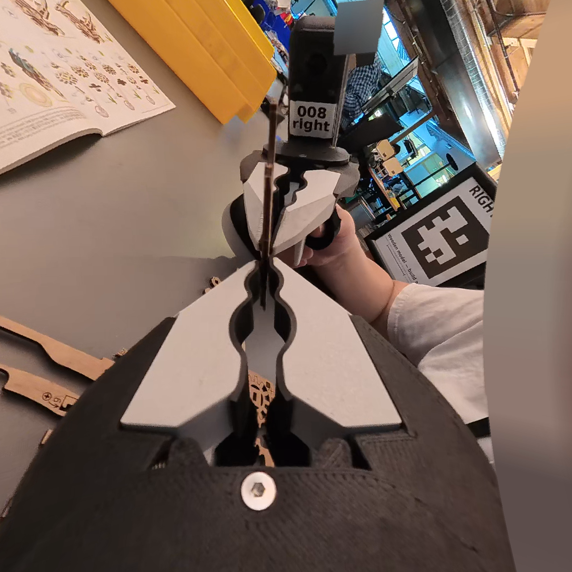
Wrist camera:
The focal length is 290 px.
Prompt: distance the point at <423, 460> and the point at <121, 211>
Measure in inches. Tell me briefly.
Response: 8.3 inches or so.

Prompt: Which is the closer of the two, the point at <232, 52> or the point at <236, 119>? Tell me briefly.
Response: The point at <232, 52>, I think.

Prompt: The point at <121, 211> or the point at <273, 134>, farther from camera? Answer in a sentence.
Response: The point at <121, 211> is more distant.

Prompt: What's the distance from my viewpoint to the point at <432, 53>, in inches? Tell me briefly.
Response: Maybe 197.0 inches.

